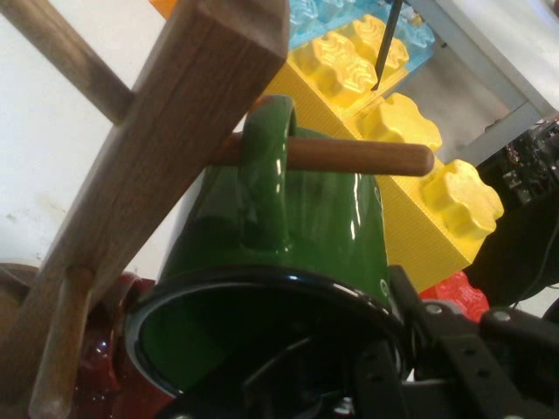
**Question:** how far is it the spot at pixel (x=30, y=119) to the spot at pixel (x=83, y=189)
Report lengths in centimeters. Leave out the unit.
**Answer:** 30.1

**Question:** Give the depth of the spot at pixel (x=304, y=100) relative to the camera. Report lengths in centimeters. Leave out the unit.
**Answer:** 85.3

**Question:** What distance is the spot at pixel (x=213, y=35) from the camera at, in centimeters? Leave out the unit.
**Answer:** 11.1

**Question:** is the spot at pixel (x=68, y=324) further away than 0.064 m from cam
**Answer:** Yes

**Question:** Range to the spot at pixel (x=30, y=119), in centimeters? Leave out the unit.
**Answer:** 42.2

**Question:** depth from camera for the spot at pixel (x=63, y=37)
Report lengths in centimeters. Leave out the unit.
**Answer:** 11.7

